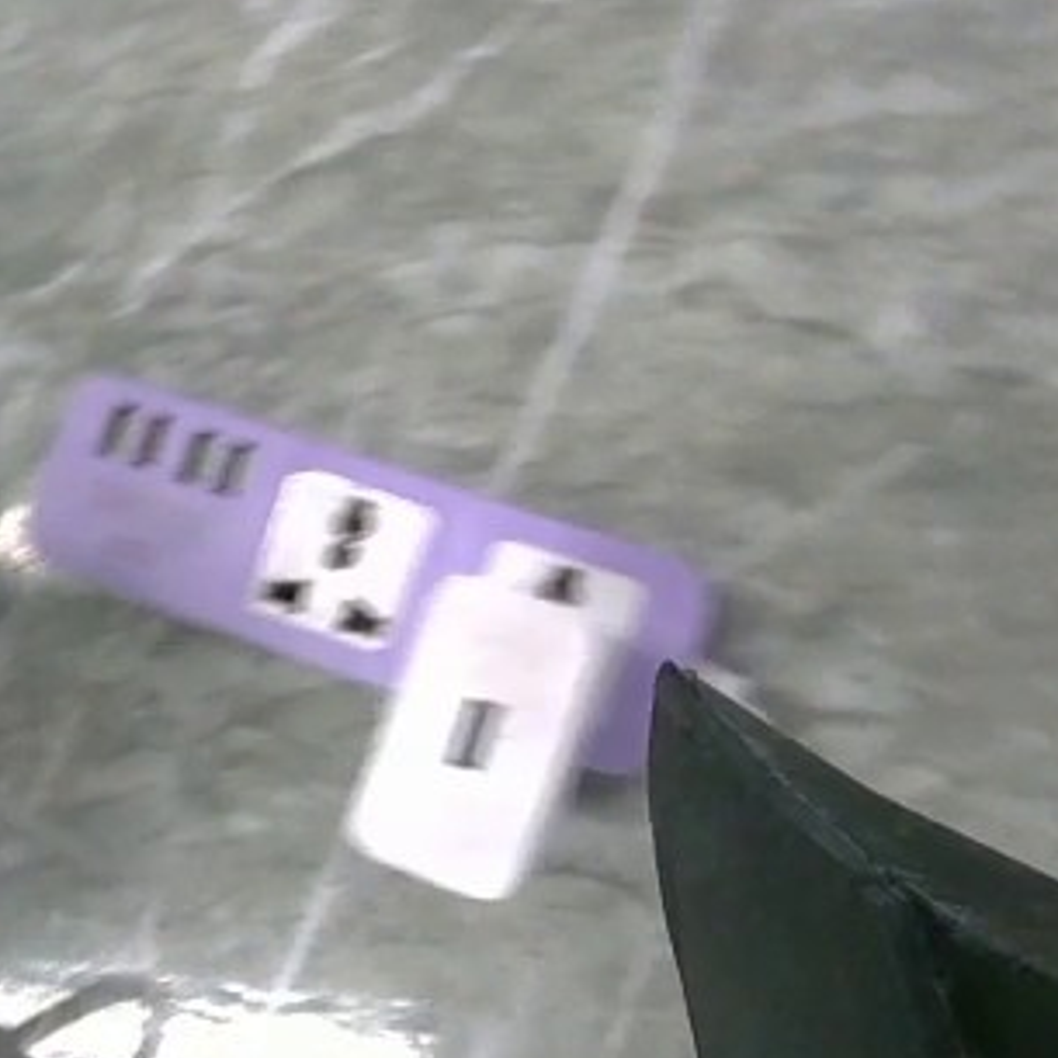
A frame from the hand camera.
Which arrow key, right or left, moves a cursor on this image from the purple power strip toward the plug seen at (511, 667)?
right
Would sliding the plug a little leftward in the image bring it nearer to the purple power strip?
yes
